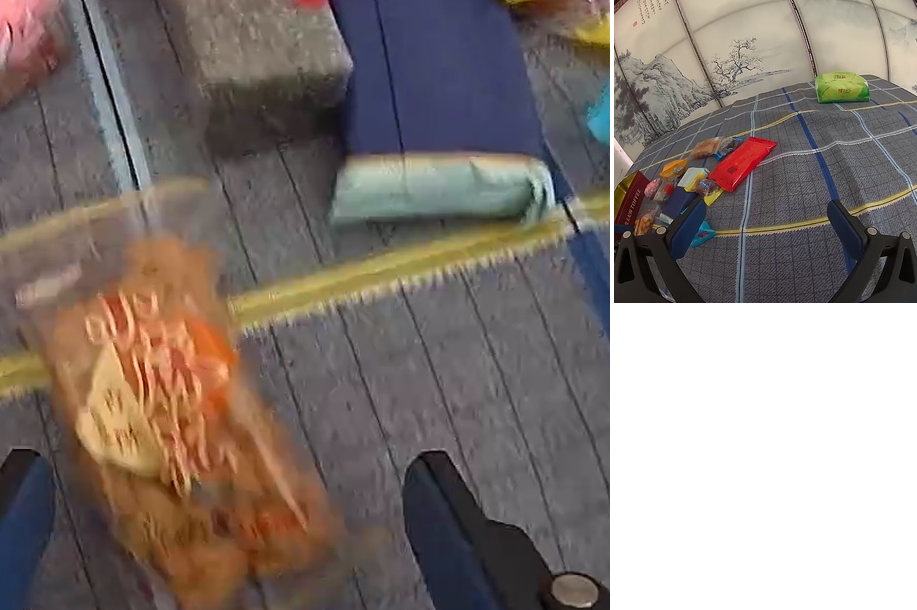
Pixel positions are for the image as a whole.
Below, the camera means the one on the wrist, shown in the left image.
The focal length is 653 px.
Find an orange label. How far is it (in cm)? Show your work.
Position in the image: (177, 411)
Edges: (153, 471), (166, 312)
Span in pixels = sqrt((166 - 153)^2 + (471 - 312)^2) = 160 px
Physical span ≈ 3.1 cm
Depth = focal length * physical span / span in pixels = 653 * 3.1 / 160 = 12.7 cm
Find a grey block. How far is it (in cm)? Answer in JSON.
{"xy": [252, 27], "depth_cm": 14.0}
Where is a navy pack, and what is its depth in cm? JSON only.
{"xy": [432, 72], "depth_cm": 14.8}
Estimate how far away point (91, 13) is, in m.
0.172
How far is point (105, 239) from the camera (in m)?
0.151
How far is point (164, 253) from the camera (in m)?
0.134
